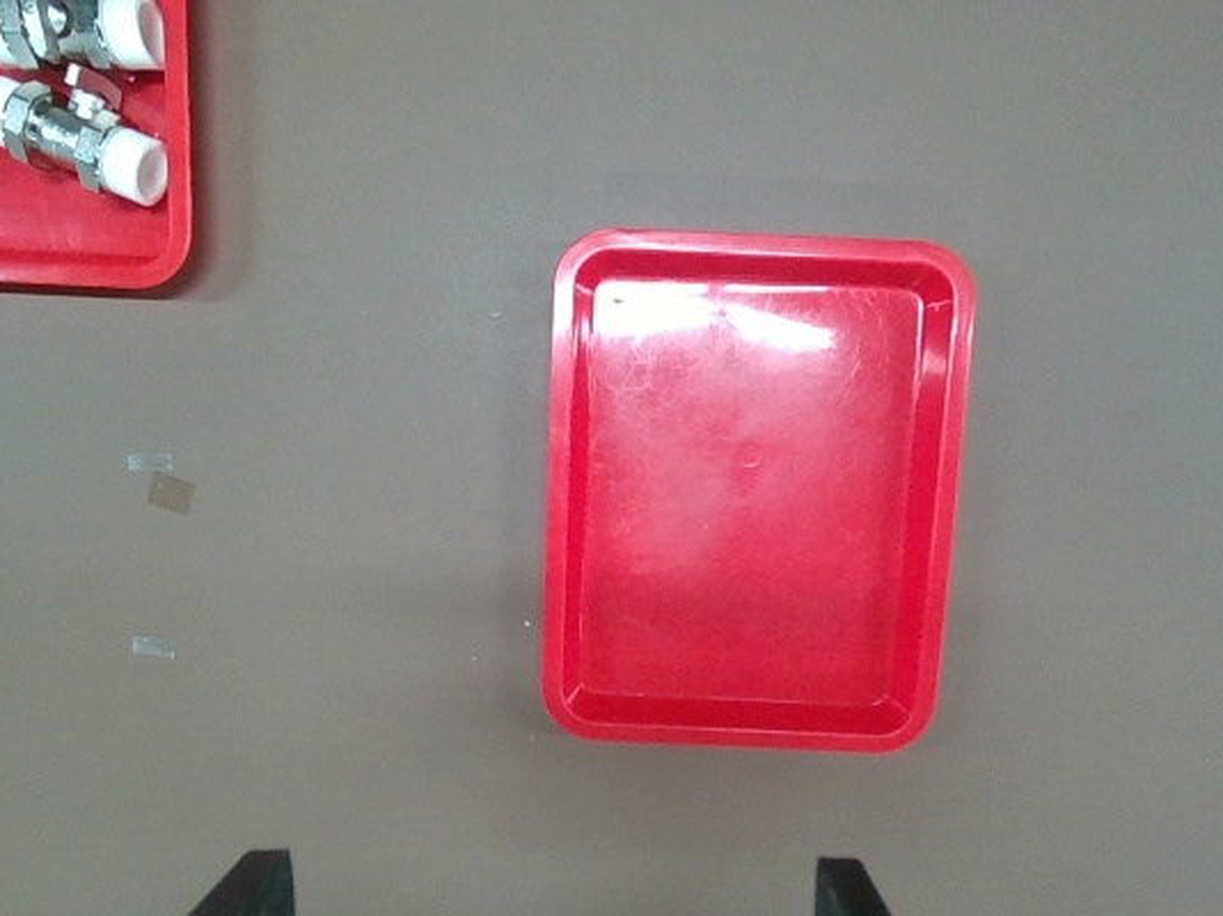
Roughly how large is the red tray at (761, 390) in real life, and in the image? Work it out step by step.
Real size: about 32.9 cm
Edges: (746, 744), (766, 236)
Apparent size = sqrt((766 - 746)^2 + (744 - 236)^2) = 508 px
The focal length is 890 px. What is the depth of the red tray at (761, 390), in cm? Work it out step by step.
Depth = focal length * real size / apparent size = 890 * 32.9 / 508 = 57.6 cm
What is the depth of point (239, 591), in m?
0.62
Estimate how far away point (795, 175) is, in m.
0.57
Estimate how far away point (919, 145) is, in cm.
56.4
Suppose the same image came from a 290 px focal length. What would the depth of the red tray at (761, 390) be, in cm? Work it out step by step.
Depth = focal length * real size / apparent size = 290 * 32.9 / 508 = 18.8 cm
